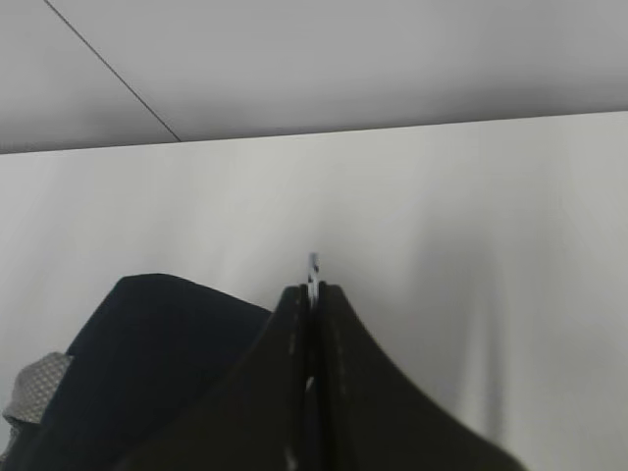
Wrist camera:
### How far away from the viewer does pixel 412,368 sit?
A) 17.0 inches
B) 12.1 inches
B

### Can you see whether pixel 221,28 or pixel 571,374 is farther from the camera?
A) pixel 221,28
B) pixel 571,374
A

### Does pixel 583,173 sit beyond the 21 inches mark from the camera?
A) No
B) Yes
A

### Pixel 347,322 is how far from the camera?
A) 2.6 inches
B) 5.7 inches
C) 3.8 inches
C

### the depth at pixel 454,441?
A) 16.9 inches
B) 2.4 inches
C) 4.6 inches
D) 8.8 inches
B

